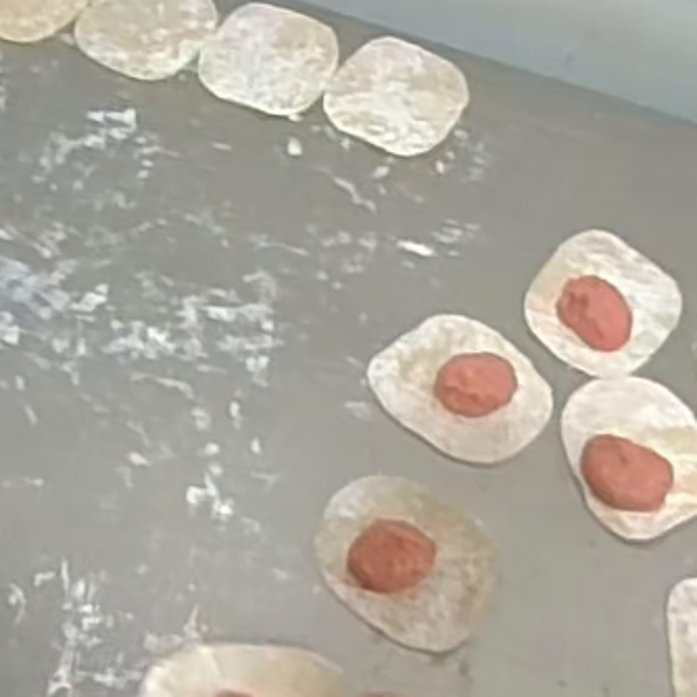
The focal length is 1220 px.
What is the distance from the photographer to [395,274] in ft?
2.138

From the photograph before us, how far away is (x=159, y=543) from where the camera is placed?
565mm

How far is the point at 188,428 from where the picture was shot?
594 millimetres

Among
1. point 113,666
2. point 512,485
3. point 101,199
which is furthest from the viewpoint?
point 101,199

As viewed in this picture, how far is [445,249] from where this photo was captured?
66.2 centimetres

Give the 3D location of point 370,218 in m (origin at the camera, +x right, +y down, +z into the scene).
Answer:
(0.012, -0.072, 0.669)

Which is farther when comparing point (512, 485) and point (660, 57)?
point (660, 57)

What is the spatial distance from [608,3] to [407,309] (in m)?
0.230

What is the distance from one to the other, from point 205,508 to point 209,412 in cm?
5.0

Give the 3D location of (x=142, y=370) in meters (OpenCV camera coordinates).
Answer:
(-0.103, 0.011, 0.610)

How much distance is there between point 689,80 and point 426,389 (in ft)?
0.898

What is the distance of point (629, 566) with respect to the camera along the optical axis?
57.7 cm

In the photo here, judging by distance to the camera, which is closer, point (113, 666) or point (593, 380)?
point (113, 666)

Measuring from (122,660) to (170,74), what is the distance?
13.53 inches

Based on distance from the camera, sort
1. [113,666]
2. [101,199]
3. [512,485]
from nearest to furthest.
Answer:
[113,666]
[512,485]
[101,199]

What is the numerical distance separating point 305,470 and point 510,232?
0.597 ft

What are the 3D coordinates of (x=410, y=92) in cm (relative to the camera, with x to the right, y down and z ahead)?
(3.6, -15.1, 71.9)

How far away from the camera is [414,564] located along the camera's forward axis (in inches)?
21.61

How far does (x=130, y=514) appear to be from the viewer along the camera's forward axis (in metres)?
0.571

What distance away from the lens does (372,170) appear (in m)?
0.686

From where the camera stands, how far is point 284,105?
70.5cm

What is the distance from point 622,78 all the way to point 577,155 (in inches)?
3.17

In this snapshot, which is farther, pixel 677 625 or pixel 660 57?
pixel 660 57
